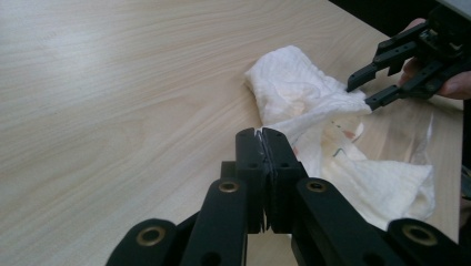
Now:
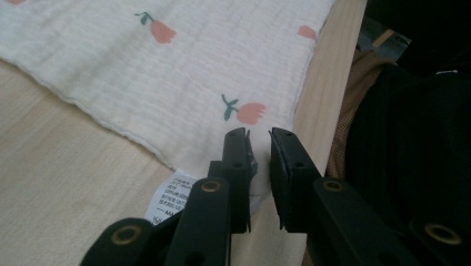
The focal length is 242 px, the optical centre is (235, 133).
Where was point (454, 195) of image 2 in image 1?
out of view
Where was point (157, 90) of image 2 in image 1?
hidden
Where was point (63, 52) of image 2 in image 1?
hidden
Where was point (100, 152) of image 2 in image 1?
hidden
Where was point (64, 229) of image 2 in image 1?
out of view
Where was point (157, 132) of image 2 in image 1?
hidden
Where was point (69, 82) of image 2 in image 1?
hidden
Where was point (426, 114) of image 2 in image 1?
out of view
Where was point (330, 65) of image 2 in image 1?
[443, 208]
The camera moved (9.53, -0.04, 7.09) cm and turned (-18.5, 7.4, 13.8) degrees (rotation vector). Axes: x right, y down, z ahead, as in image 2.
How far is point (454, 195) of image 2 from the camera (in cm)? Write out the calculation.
In image 1: out of view, so can't triangulate
Estimated depth ≈ 17.0 cm
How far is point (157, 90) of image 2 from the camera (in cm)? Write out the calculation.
In image 1: hidden, so can't triangulate
Estimated depth ≈ 13.5 cm
